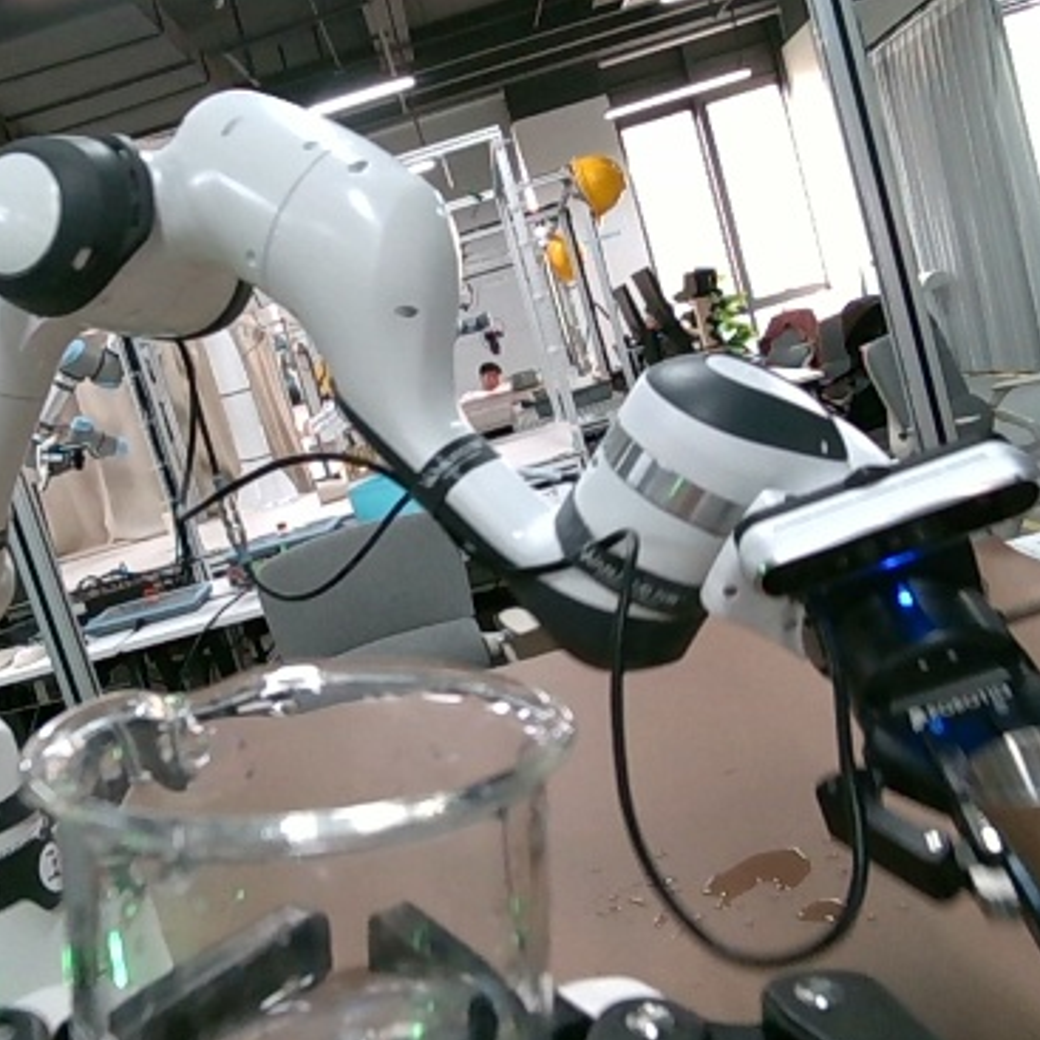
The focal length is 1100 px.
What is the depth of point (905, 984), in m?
0.610
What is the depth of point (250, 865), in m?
0.093
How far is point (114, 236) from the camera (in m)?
0.591
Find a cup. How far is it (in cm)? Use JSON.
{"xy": [307, 916], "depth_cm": 9.7}
